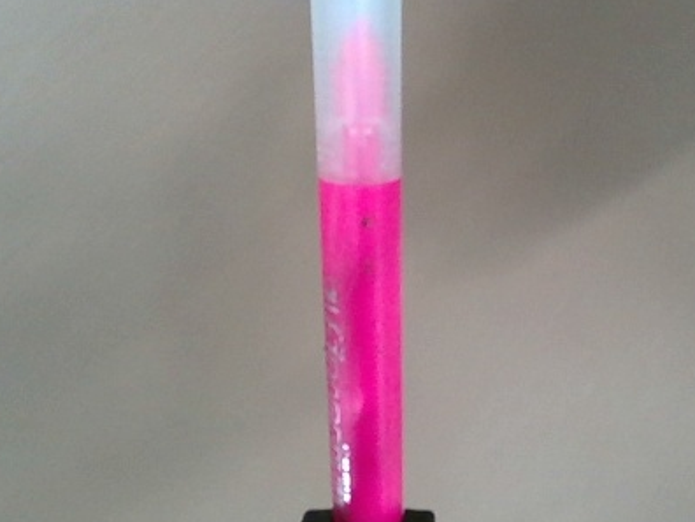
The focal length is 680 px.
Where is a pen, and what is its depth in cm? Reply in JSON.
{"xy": [360, 304], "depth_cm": 12.4}
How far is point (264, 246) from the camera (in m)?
0.257
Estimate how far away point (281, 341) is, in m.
0.286
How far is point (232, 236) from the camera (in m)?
0.253
